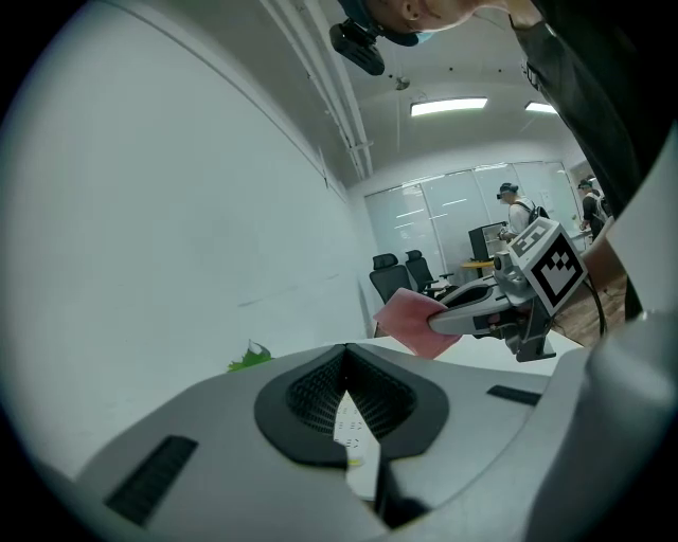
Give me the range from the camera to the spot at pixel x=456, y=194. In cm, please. The range from the camera to the spot at pixel x=456, y=194 is 221.8 cm.
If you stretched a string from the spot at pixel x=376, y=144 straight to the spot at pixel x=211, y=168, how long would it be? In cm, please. Measured in 3D, the distance from the spot at pixel x=376, y=144 to the spot at pixel x=211, y=168 is 303.6 cm.
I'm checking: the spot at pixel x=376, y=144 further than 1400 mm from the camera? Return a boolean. True
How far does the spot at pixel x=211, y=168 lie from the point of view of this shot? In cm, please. The depth of the spot at pixel x=211, y=168 is 38.3 cm.
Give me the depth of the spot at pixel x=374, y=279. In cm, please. From where the picture was taken, the spot at pixel x=374, y=279 is about 174.1 cm away.
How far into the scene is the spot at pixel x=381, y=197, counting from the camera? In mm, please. The estimated depth of the spot at pixel x=381, y=197 from the camera is 2603 mm.
